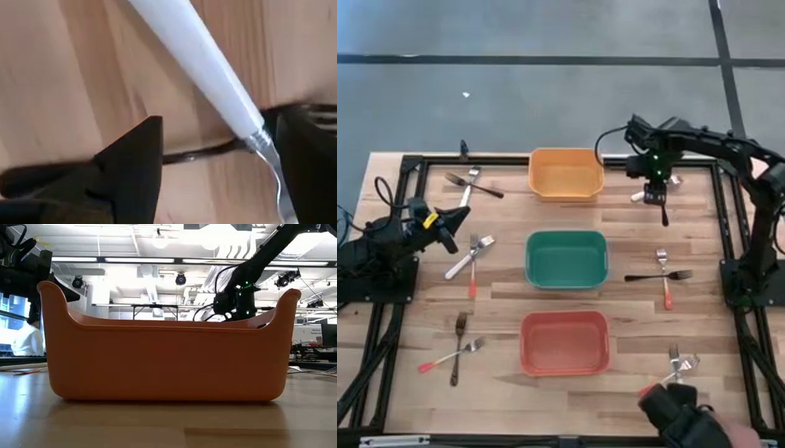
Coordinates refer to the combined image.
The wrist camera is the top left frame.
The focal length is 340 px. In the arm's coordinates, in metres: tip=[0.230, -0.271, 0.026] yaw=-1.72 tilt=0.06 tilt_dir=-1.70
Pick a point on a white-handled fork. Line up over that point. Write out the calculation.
White-handled fork: pixel (188, 40)
Going straight down, the gripper lands at: (211, 90)
Gap right in the image: about -0.009 m
Gap up in the image: about 0.021 m
Image right, in the arm's axes = (cos(yaw), sin(yaw)) = (cos(-1.72), sin(-1.72)) = (-0.149, -0.989)
Image up, in the arm's axes = (-sin(yaw), cos(yaw)) = (0.989, -0.149)
Move = gap right * image right + gap up * image up = -0.009 * (-0.149, -0.989) + 0.021 * (0.989, -0.149) = (0.022, 0.006) m
Goal = tip + move = (0.230, -0.271) + (0.022, 0.006) = (0.252, -0.265) m
Length of the move = sqrt(0.022^2 + 0.006^2) = 0.023 m
Lined up before moving (within 0.02 m)? 0.023 >= 0.02, so no
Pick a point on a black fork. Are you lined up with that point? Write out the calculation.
Black fork: pixel (204, 155)
Going straight down, the gripper lands at: (211, 90)
Gap right in the image: about -0.002 m
Gap up in the image: about -0.036 m
Image right, in the arm's axes = (cos(yaw), sin(yaw)) = (cos(-1.72), sin(-1.72)) = (-0.149, -0.989)
Image up, in the arm's axes = (-sin(yaw), cos(yaw)) = (0.989, -0.149)
Move = gap right * image right + gap up * image up = -0.002 * (-0.149, -0.989) + (-0.036) * (0.989, -0.149) = (-0.035, 0.007) m
Goal = tip + move = (0.230, -0.271) + (-0.035, 0.007) = (0.195, -0.264) m
Length of the move = sqrt((-0.035)^2 + 0.007^2) = 0.036 m
Lined up (within 0.02 m)? 0.036 >= 0.02, so no
